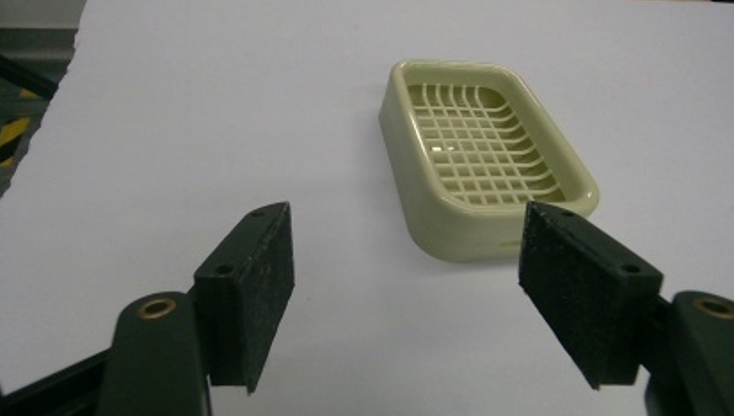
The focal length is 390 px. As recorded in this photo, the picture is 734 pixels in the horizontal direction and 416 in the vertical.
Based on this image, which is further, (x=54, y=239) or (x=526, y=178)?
(x=526, y=178)

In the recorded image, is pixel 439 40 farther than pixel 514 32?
No

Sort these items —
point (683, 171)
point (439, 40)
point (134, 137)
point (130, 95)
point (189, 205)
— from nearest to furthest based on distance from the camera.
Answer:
point (189, 205) < point (134, 137) < point (130, 95) < point (683, 171) < point (439, 40)

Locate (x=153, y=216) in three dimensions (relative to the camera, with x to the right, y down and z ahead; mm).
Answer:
(-98, 4, 176)

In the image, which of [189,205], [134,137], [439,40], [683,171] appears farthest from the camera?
[439,40]

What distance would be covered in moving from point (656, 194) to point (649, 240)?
1.69 inches

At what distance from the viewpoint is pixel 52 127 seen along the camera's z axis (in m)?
0.204

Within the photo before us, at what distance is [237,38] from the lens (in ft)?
0.937

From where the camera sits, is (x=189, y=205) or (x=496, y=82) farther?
(x=496, y=82)

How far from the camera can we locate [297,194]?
0.195 m

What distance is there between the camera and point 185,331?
0.061m

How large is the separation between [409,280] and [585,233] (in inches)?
3.78

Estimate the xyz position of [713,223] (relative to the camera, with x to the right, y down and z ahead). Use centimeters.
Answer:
(20.1, 0.9, 22.2)

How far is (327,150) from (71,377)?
17.2cm

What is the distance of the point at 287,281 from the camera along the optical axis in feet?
0.319

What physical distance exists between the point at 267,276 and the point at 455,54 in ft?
0.939

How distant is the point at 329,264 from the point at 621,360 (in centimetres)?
11.9

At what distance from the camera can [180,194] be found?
0.186 metres

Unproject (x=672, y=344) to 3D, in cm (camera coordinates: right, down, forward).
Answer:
(5.0, 2.2, 6.2)

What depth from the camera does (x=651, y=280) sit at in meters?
0.068

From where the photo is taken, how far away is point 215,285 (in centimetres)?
6.8

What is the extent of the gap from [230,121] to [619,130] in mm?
263

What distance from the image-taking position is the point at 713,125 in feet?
0.959
